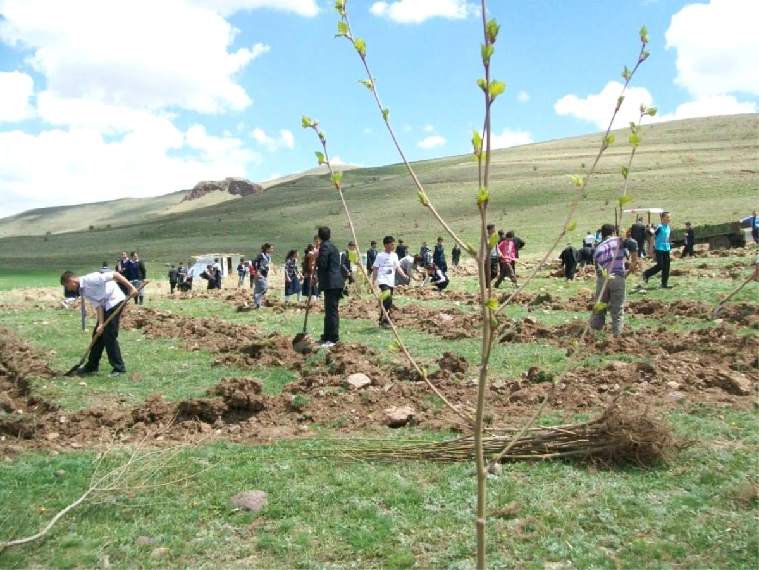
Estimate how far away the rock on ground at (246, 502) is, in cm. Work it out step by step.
Endpoints: (229, 501), (267, 501)
Actual size: about 29.2 cm
Size in the image = 267 - 229 = 38 px
Focal length: about 660 px
Distance = focal length * actual size / size in the image = 660 * 29.2 / 38 = 507.2 cm
